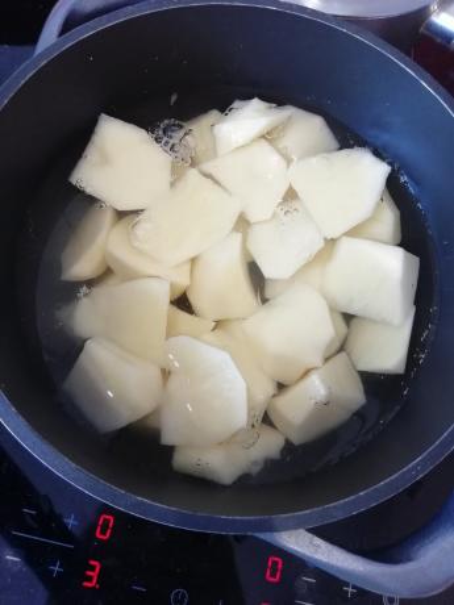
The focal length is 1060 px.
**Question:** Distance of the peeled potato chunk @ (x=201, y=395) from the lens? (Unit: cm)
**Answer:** 51.0cm

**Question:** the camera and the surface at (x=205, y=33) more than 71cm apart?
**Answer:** No

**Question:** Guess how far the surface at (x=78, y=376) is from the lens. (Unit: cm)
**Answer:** 51.5cm

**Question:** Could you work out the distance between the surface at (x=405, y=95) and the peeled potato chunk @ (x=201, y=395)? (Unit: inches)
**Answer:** 7.0in

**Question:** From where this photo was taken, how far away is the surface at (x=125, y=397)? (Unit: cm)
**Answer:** 50.9cm

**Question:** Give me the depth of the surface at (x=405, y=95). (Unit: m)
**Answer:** 0.523m

